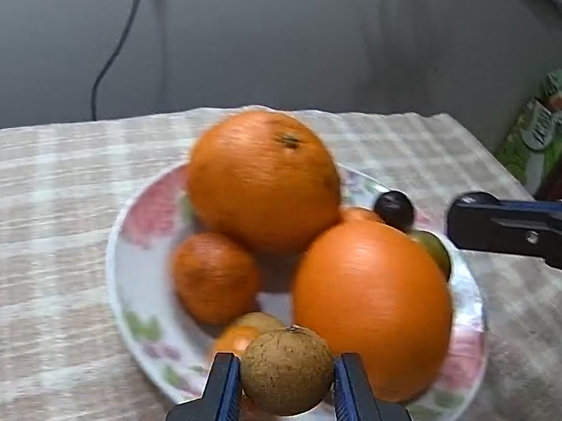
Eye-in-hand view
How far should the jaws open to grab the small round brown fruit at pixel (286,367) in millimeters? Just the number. 24
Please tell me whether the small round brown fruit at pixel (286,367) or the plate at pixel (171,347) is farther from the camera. plate
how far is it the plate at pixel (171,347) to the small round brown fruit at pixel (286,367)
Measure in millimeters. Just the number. 68
